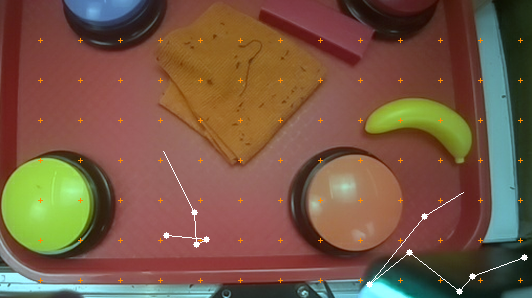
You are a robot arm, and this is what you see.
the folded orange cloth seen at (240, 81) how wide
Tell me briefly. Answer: The width of the folded orange cloth seen at (240, 81) is 113 mm.
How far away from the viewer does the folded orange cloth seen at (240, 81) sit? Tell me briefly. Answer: The camera is separated from the folded orange cloth seen at (240, 81) by 277 mm.
